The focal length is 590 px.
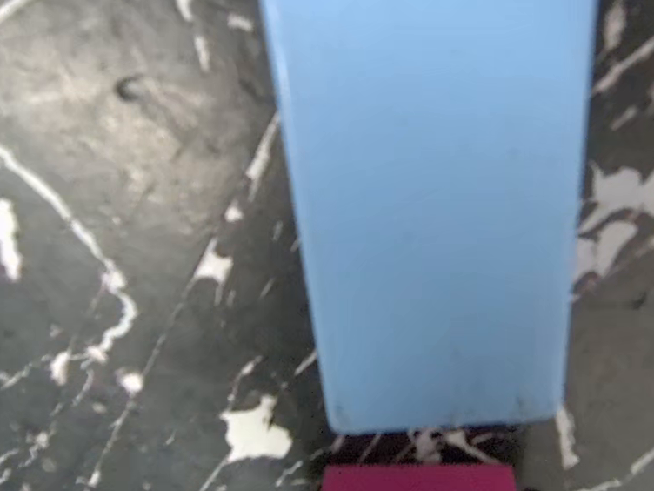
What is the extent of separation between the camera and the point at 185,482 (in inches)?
4.11

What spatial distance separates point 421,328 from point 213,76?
3.5 centimetres

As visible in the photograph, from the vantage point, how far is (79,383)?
0.094m

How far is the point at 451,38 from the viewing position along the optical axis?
49 mm

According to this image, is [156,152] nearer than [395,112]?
No

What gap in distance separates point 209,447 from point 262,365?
0.061ft

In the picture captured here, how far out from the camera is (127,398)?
9.5 centimetres

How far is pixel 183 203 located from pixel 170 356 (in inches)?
0.95

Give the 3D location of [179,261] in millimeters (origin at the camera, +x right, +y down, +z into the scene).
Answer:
(-18, 2, 82)

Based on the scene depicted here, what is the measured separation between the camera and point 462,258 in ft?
0.196

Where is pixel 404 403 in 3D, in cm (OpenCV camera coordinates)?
(1.0, 1.7, 7.1)

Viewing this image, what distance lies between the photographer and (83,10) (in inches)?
2.58

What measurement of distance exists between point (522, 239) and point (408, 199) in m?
0.013

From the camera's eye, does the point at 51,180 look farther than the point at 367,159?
Yes

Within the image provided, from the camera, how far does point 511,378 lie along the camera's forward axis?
6.7 cm

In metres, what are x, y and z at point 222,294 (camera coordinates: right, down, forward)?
(-0.013, 0.006, 0.084)

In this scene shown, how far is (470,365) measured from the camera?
67 millimetres

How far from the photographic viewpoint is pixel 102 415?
9.8cm

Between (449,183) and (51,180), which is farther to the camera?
(51,180)

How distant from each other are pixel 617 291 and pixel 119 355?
0.233 feet
